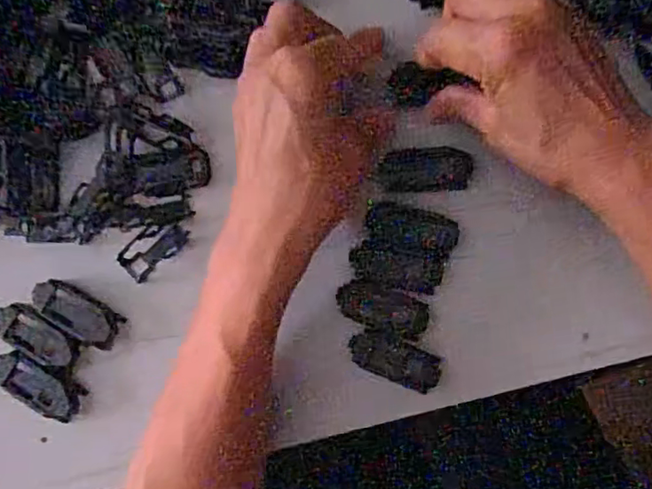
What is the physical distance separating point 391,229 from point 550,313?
102 mm

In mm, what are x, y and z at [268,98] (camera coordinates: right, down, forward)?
(-25, -65, 277)

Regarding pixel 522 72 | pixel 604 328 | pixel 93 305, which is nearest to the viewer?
pixel 522 72

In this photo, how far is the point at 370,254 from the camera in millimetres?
320

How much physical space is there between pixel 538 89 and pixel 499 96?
0.018 meters

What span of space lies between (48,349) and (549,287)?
280 millimetres

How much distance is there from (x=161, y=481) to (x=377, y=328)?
131mm

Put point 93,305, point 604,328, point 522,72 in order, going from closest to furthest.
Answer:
point 522,72
point 604,328
point 93,305

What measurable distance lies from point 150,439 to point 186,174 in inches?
6.05

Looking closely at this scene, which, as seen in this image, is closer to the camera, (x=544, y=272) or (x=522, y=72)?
(x=522, y=72)

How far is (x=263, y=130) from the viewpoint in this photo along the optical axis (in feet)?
0.909

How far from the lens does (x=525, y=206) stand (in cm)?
32.1

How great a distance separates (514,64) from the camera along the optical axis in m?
0.261

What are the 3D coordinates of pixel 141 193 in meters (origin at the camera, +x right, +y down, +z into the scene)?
(-0.104, -0.028, 0.351)

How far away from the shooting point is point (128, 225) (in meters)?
0.347

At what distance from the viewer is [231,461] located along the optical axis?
0.876 ft

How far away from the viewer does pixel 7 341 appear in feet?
1.104

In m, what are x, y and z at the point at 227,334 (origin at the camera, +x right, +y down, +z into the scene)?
(-0.044, 0.041, 0.265)

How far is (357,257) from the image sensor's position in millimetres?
321

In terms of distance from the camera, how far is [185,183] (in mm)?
352

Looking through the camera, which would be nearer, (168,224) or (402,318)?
(402,318)

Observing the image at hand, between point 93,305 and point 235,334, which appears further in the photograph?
point 93,305

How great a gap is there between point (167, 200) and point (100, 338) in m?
0.086
